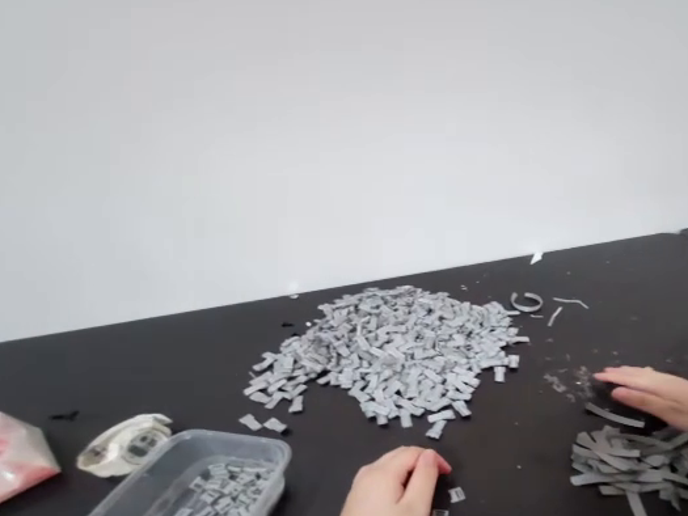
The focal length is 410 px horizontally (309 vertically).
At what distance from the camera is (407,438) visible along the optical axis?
1.227 feet

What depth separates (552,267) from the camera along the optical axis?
61.8 centimetres

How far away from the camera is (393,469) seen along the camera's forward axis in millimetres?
287

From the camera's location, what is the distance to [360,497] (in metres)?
0.277

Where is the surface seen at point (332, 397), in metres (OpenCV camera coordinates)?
(-0.014, 0.205, 0.453)

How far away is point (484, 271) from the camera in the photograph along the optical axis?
2.113 feet

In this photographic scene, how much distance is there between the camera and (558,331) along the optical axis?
46.9cm

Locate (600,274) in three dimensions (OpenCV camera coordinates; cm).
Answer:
(39.9, 2.8, 57.7)

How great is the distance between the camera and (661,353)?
1.275 feet

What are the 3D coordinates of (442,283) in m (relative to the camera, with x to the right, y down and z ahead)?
(0.152, 0.051, 0.634)

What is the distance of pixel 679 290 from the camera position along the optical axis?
48.6 cm

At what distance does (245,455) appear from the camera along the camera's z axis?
381mm
